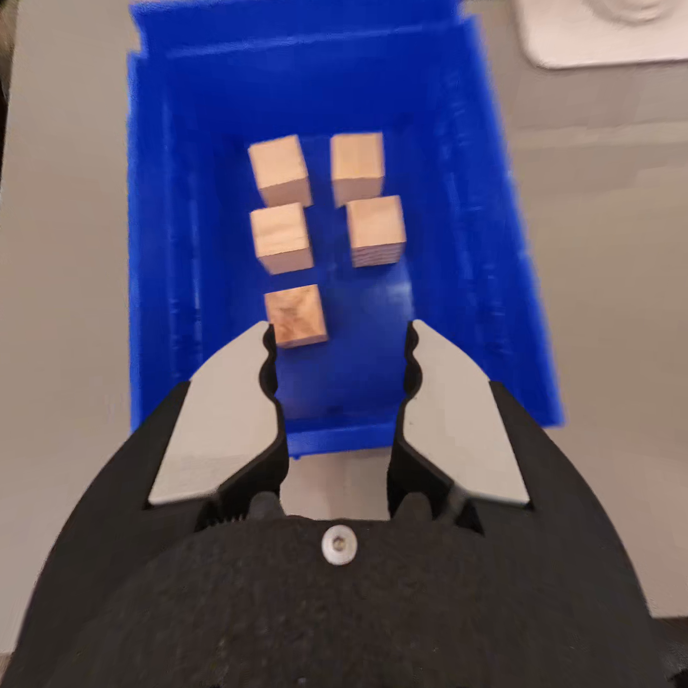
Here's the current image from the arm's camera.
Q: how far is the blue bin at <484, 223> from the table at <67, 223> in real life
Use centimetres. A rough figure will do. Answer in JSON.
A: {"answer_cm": 36}
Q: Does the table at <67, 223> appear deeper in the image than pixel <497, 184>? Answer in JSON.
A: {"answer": true}
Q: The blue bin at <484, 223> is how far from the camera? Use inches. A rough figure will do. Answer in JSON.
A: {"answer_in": 7}
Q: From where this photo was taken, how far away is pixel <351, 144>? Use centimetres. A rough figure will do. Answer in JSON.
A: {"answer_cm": 23}
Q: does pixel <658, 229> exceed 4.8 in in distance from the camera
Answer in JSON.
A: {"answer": true}
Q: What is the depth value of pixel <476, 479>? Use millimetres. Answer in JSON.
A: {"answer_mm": 63}
